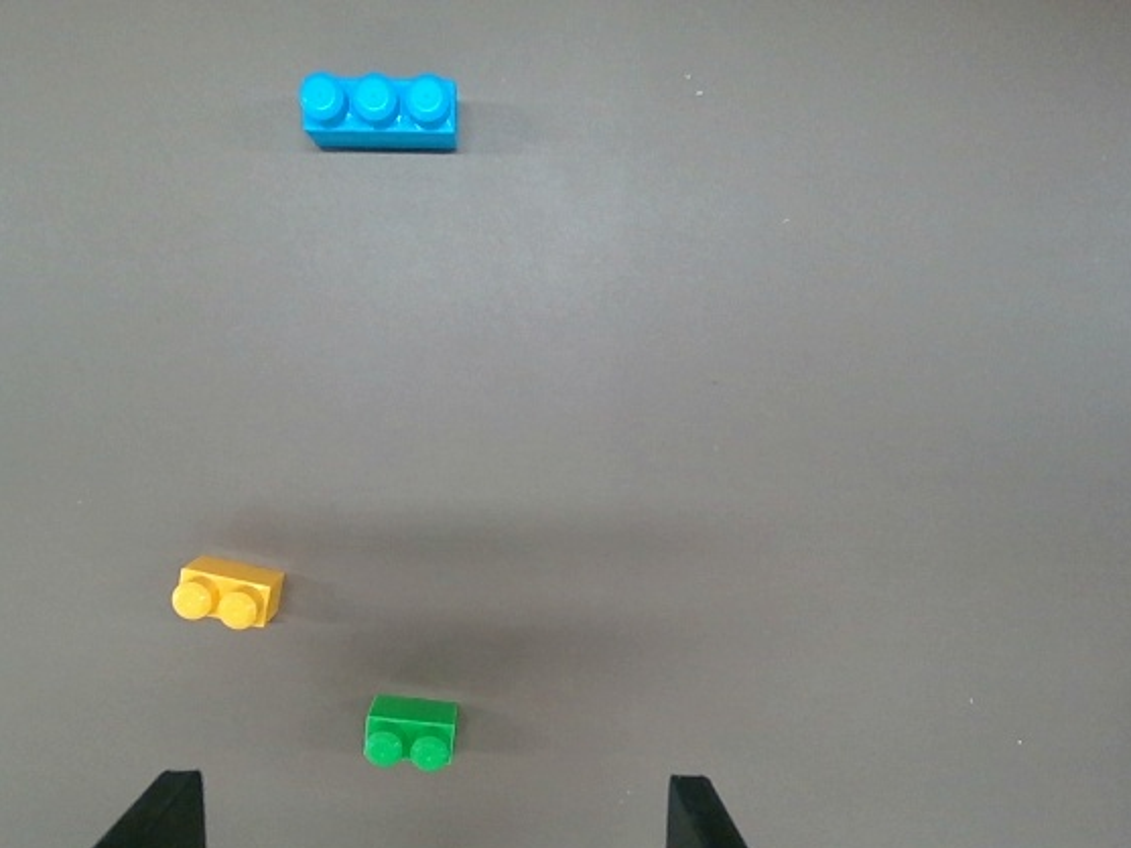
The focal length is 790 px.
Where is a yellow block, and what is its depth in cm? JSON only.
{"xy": [236, 593], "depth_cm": 52.1}
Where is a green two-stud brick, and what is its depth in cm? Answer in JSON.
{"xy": [409, 729], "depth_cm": 54.9}
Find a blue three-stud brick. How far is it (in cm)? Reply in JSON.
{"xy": [350, 112], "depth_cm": 47.4}
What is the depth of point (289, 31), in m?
0.51
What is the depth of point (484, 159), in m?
0.52
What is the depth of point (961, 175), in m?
0.52
